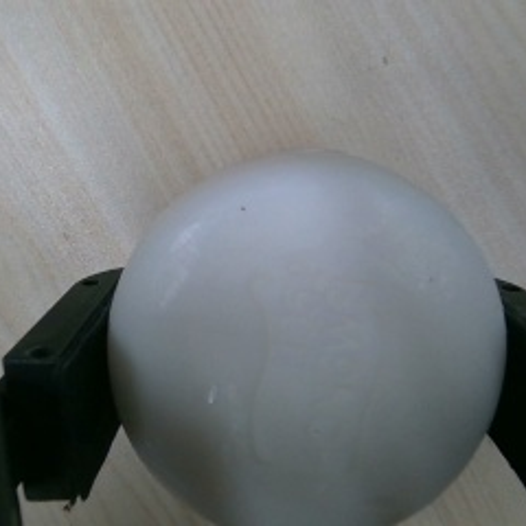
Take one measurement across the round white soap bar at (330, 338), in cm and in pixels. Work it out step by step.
Physical size ≈ 6.2 cm
Endpoints: (110, 338), (502, 338)
Size in the image = 502 - 110 = 392 px
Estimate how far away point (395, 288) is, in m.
0.07
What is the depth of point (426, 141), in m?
0.12
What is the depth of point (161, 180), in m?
0.12
